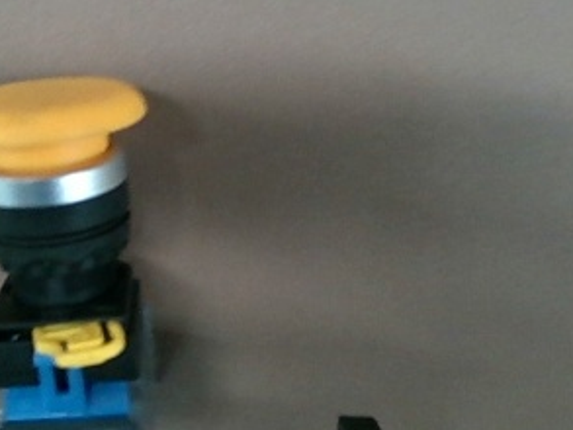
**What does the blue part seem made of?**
Plastic

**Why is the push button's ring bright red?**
The ring isn't red; it is silver.

**How far does the camera sit from the button at (x=51, y=270)? Roughly is fine.**
138mm

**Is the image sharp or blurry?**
Somewhat blurry

